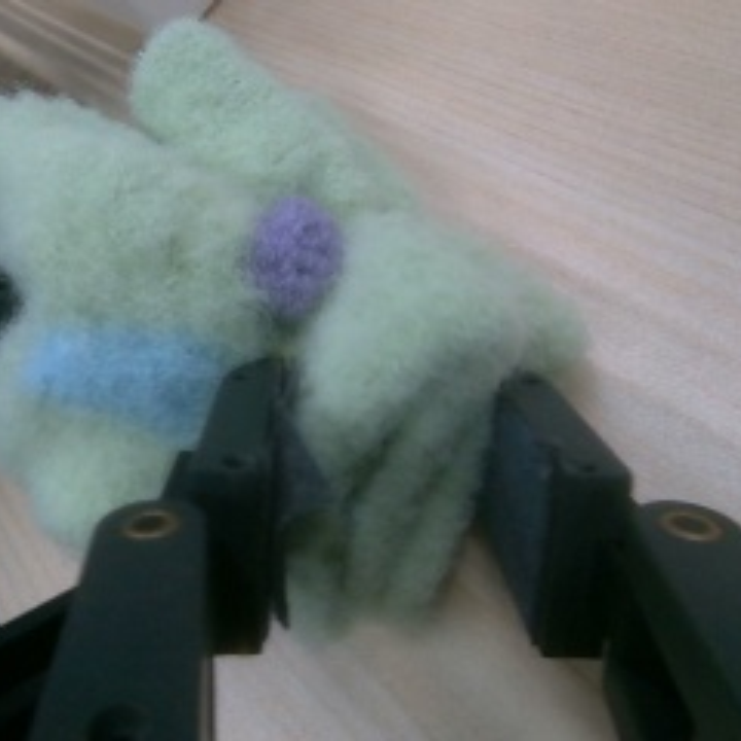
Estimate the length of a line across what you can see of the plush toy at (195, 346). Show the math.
Actual size ~ 8.2 cm
Endpoints: (50, 527), (360, 142)
Size in the image = sqrt((360 - 50)**2 + (527 - 142)**2) = 494 px
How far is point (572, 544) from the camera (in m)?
0.071
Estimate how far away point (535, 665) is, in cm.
9.8
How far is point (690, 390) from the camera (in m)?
0.103
